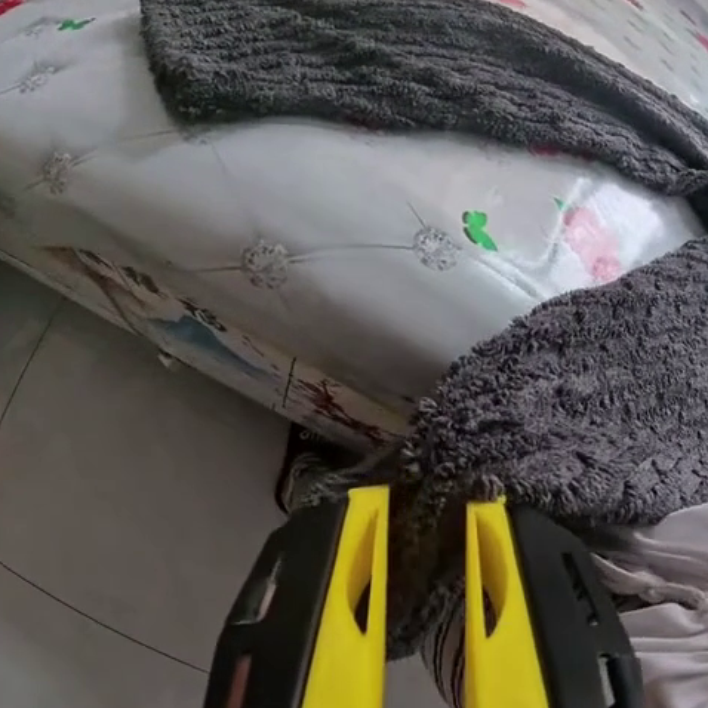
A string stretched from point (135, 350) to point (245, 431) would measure 37.1 cm.
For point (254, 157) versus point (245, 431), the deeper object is point (245, 431).
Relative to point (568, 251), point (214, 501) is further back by 64.1 cm.
